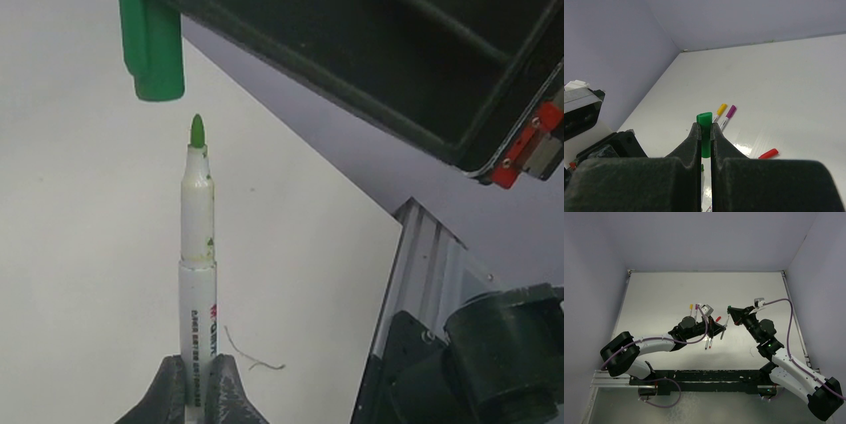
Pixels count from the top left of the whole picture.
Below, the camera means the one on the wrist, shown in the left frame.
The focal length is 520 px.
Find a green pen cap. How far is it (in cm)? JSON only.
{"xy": [152, 39], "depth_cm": 10.6}
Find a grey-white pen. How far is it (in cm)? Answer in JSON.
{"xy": [198, 271], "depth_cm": 13.1}
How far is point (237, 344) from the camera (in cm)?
39.1
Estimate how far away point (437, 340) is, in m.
0.51
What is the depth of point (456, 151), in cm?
11.9
